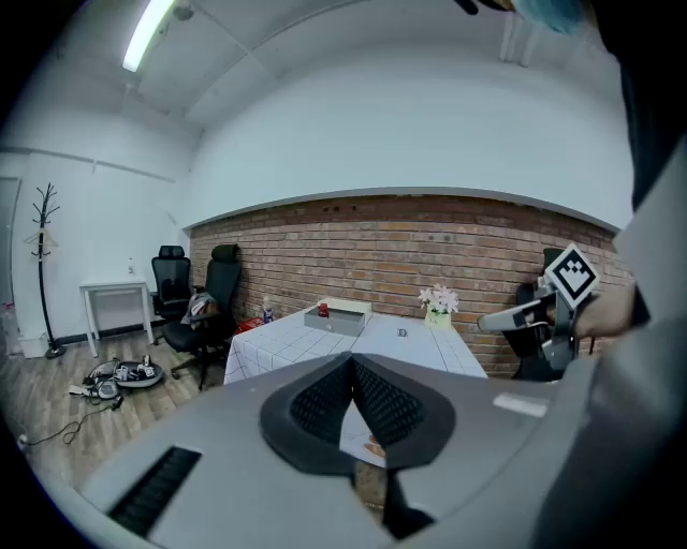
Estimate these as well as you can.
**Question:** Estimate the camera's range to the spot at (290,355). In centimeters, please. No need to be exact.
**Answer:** about 44 cm

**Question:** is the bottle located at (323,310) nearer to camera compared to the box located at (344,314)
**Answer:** yes

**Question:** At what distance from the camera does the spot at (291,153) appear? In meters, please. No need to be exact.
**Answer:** about 0.94 m

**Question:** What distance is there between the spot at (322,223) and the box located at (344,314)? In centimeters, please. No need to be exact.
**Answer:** about 61 cm

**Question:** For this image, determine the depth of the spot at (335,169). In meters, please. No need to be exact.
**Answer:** about 0.83 m

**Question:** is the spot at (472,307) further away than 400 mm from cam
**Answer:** yes

